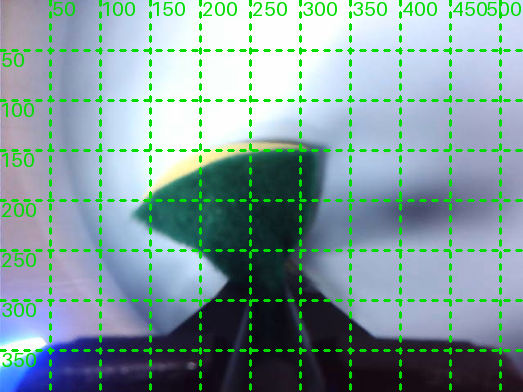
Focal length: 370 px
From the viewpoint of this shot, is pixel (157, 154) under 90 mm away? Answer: no
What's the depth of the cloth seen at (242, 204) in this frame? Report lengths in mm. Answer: approx. 127 mm
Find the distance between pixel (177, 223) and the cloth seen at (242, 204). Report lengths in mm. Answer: approx. 30 mm
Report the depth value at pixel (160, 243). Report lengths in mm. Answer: approx. 181 mm
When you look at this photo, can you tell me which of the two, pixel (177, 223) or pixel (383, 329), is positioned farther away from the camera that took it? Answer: pixel (383, 329)
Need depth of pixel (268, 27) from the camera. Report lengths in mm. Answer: approx. 137 mm
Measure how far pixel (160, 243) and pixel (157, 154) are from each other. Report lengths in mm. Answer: approx. 48 mm
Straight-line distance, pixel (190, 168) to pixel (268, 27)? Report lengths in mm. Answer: approx. 61 mm
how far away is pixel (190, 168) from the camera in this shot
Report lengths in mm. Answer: approx. 147 mm
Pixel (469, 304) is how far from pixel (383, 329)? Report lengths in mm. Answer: approx. 41 mm
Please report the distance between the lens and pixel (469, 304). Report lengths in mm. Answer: approx. 174 mm
